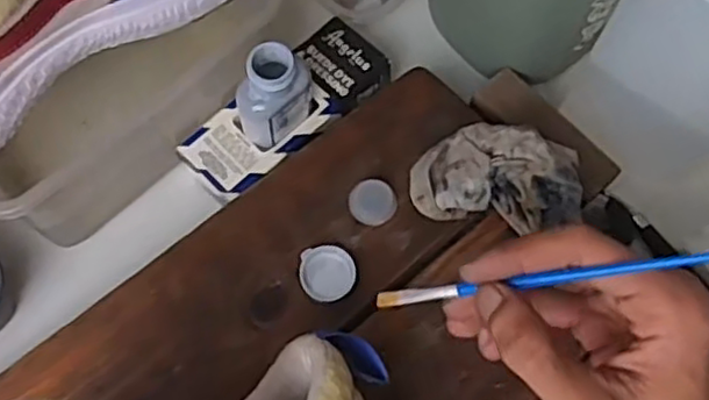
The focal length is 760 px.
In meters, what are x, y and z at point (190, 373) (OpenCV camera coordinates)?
(-0.088, 0.090, 0.420)

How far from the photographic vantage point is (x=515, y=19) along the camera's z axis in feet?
1.48

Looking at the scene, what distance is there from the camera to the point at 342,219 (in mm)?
451

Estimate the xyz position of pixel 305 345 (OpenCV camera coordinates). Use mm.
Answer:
(-22, 62, 344)

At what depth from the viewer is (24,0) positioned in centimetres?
33.8

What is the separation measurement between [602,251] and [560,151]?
159 mm

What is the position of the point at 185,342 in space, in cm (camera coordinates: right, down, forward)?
(-9.2, 7.5, 42.5)

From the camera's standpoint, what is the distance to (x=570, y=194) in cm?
43.0

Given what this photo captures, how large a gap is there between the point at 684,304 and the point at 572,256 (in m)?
0.04

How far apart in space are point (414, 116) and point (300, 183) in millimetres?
81

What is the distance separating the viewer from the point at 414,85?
48.2 centimetres

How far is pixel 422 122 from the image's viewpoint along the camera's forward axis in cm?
46.9

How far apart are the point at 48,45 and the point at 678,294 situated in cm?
30.7

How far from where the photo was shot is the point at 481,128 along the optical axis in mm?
436

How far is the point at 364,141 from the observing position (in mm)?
463

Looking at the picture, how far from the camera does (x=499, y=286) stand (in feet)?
1.05
